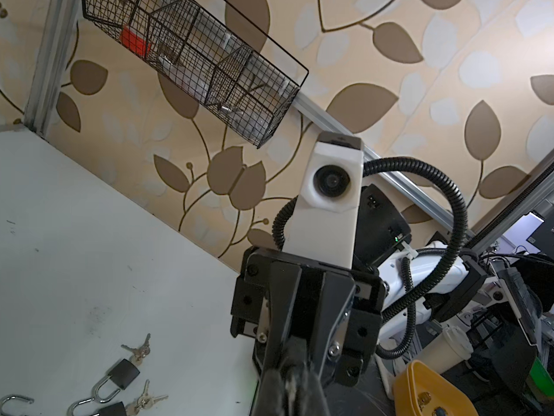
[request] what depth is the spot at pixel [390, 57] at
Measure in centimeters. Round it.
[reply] ~59cm
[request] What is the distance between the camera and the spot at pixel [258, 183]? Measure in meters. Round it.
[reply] ~0.74m
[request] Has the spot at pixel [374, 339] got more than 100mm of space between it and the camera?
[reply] yes
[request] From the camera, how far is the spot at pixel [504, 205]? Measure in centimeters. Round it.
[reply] ~65cm
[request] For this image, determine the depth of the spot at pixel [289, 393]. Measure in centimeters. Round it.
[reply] ~8cm
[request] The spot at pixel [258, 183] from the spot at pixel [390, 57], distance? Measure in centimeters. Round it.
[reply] ~39cm
